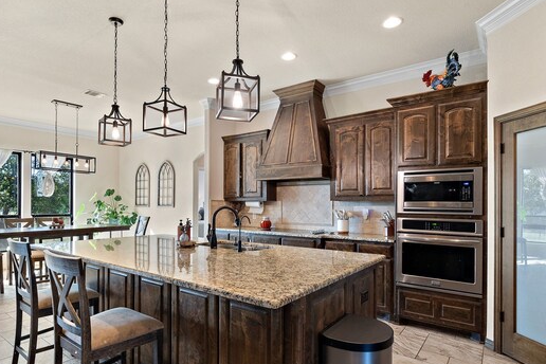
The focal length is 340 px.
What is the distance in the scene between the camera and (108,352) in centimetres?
175

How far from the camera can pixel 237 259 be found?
92.6 inches

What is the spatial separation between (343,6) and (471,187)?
6.89 ft

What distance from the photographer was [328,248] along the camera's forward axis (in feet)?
13.5

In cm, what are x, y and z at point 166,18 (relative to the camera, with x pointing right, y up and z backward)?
(-95, 144, -303)

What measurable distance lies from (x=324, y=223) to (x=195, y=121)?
140 inches

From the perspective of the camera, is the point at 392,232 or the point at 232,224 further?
the point at 232,224

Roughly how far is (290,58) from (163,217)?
4703 millimetres

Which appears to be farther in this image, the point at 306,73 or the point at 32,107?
the point at 32,107

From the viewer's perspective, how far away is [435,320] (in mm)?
3533

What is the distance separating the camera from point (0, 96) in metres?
5.10

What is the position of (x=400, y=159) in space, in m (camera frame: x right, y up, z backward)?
(1.41, 0.24, -3.84)

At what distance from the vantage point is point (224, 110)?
2.34 meters

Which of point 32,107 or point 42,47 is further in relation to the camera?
point 32,107

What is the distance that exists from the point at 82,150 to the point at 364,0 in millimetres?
6881

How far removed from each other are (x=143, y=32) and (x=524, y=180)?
12.2 ft

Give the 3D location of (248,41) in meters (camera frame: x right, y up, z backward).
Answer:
(-0.27, 1.46, -3.60)

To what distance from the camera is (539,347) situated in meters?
2.73

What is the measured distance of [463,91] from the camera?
11.5ft

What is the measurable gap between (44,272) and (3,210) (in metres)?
1.49

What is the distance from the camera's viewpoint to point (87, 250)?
270 centimetres

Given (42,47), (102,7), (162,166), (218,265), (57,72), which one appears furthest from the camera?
(162,166)

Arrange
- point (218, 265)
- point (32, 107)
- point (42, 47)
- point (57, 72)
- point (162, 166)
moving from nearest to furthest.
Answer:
1. point (218, 265)
2. point (42, 47)
3. point (57, 72)
4. point (32, 107)
5. point (162, 166)
